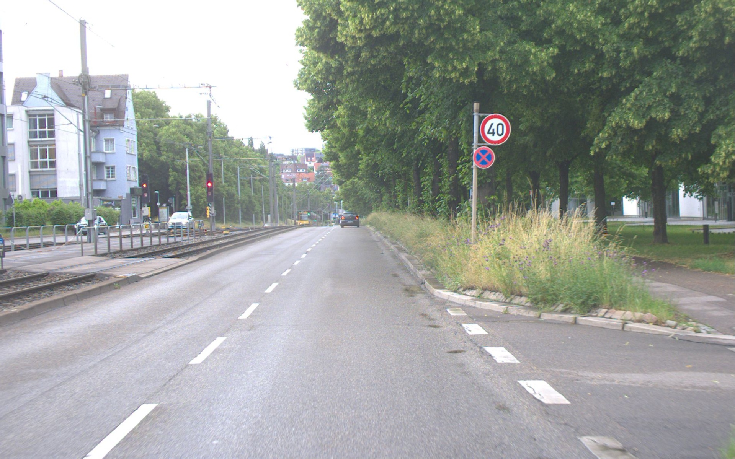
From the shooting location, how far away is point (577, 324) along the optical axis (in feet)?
59.0

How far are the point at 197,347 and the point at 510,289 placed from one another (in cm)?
702

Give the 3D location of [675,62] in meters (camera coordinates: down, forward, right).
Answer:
(-3.64, 29.51, 6.98)

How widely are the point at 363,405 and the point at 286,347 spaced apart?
492 centimetres

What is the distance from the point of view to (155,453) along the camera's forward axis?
839 centimetres

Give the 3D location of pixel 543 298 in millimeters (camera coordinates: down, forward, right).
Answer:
(1085, 19580, 2658)

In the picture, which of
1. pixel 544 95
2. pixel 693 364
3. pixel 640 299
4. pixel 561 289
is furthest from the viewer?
pixel 544 95

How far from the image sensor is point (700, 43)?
2834cm

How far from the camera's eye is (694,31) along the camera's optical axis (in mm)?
29501

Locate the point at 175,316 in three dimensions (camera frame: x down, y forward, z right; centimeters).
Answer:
(136, 1968, -284)

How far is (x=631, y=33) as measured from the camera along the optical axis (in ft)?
97.4

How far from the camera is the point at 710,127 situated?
28.4m

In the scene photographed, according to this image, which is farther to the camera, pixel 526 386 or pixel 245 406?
pixel 526 386

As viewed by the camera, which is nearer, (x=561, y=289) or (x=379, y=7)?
(x=561, y=289)

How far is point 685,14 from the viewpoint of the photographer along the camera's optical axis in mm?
29227

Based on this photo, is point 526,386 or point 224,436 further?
point 526,386

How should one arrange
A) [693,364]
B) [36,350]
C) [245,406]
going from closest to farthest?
1. [245,406]
2. [693,364]
3. [36,350]

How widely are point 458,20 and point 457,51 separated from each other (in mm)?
915

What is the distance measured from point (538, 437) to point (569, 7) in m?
22.1

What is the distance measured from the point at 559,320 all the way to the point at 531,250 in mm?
3791

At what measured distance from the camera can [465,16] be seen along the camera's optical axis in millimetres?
27341

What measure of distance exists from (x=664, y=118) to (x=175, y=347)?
16775mm

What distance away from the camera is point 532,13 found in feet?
99.7
